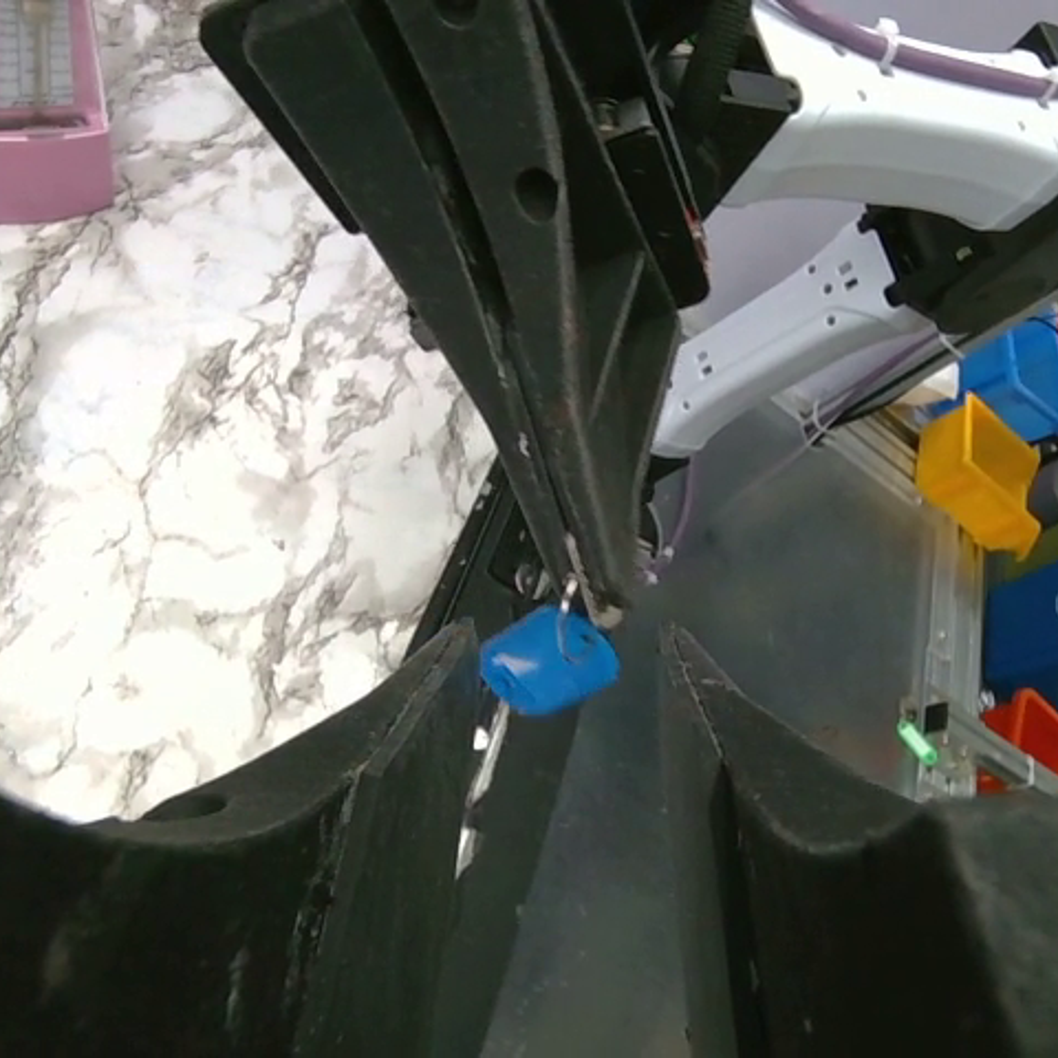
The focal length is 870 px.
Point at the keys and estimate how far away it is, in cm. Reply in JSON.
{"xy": [549, 660], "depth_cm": 17.4}
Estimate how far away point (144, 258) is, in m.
0.593
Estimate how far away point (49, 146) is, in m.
0.519
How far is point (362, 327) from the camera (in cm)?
67.6
